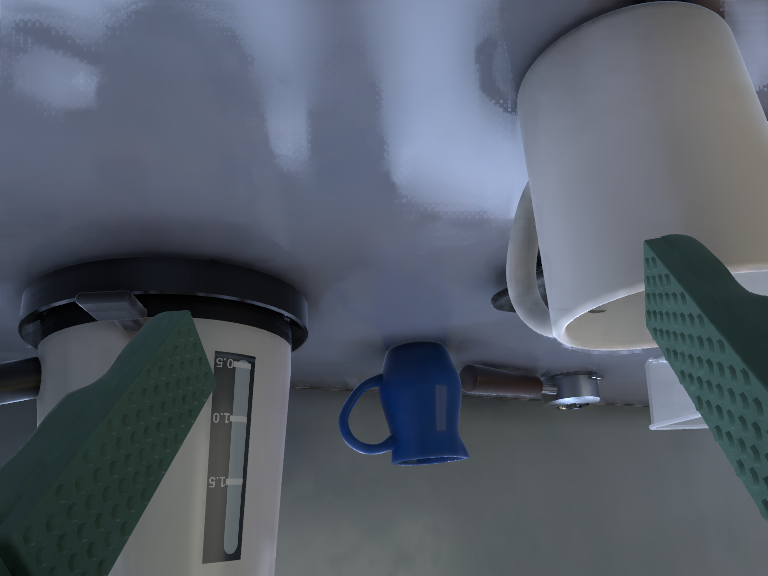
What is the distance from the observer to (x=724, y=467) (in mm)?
1072

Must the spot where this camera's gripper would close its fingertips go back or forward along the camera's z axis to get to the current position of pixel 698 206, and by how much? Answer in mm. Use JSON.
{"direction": "forward", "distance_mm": 23}

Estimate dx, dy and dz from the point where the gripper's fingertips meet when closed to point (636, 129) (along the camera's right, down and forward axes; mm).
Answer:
(68, -54, 36)

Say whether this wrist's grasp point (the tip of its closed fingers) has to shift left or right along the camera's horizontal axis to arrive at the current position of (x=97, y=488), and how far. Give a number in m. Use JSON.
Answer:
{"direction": "left", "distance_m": 0.056}

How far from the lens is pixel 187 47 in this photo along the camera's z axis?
0.665ft

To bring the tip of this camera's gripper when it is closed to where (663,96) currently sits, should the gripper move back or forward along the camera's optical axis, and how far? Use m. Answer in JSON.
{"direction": "forward", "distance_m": 0.037}

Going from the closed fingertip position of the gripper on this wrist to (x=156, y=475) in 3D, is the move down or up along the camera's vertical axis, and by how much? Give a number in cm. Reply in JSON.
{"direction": "down", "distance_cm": 3.1}

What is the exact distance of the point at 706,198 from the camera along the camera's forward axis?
16.9 centimetres

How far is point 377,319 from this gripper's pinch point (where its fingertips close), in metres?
0.338

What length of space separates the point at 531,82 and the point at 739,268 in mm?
97

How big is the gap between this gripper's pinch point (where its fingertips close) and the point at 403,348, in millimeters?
404

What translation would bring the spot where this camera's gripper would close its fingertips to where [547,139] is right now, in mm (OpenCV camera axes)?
(48, -56, 60)

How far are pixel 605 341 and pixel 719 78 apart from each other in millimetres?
95

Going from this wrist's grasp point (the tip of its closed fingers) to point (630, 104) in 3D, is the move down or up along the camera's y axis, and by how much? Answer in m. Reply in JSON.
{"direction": "up", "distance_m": 0.062}

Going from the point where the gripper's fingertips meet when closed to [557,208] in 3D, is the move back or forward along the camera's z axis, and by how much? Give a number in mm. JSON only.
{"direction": "forward", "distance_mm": 52}

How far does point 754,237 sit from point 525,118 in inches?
3.50

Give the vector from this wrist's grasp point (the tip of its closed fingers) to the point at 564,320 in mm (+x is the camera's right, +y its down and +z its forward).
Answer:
(50, 3, 47)

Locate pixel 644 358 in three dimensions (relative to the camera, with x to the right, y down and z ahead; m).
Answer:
(0.288, 0.078, 0.687)

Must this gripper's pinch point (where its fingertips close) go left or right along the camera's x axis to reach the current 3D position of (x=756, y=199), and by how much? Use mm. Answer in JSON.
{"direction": "right", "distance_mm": 95}

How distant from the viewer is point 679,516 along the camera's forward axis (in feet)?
3.150
